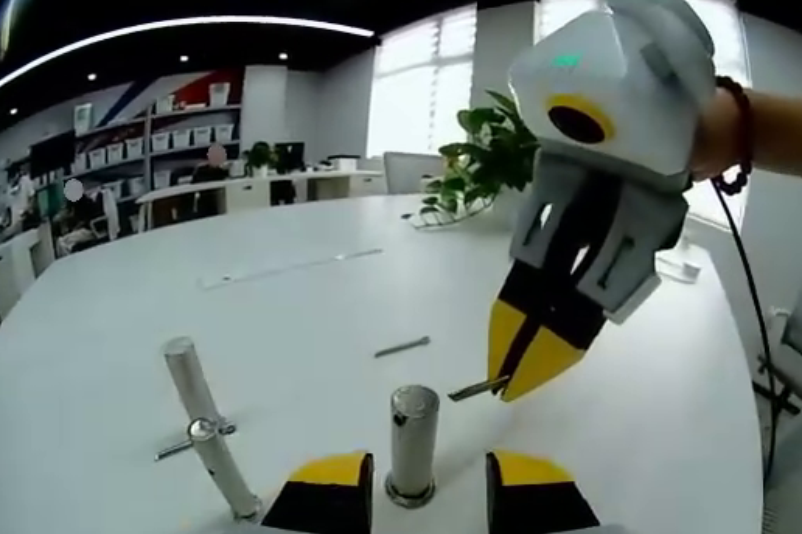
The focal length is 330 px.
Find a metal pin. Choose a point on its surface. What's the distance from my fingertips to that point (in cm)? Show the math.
Where the fingertips would meet: pixel (431, 463), depth ~ 11.6 cm
Metal pin: pixel (414, 432), depth ~ 12.4 cm
Forward = object depth - fingertip depth = 12.4 - 11.6 = 0.8 cm
Right of the fingertips ~ -0.7 cm
Down from the fingertips ~ -1.0 cm
Total distance = sqrt(forward**2 + right**2 + down**2) = sqrt(0.8**2 + (-0.7)**2 + (-1.0)**2) = 1.5 cm
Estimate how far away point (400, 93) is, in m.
3.50
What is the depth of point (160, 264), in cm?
43.4
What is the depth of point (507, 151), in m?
0.68
